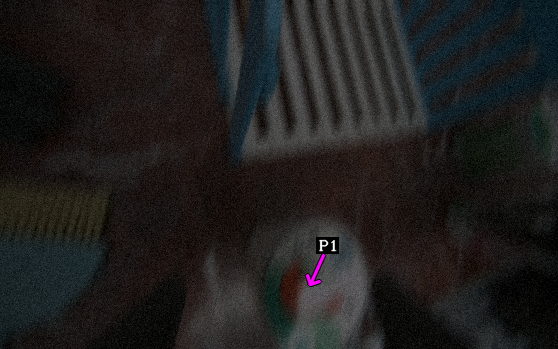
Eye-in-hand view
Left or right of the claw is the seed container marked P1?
Right
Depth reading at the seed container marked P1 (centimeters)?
13.0 centimeters
